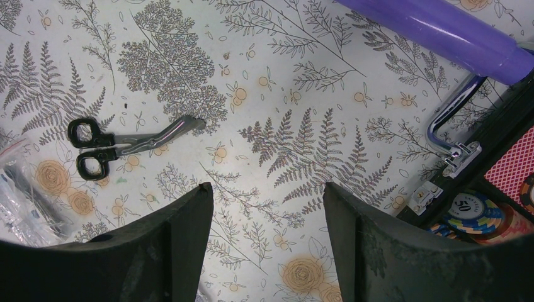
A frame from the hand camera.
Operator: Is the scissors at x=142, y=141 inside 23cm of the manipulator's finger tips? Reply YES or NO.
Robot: YES.
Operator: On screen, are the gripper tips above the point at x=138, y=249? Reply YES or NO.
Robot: YES.
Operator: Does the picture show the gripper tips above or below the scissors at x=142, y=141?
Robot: Below.
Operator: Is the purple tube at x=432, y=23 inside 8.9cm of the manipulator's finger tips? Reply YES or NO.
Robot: NO.
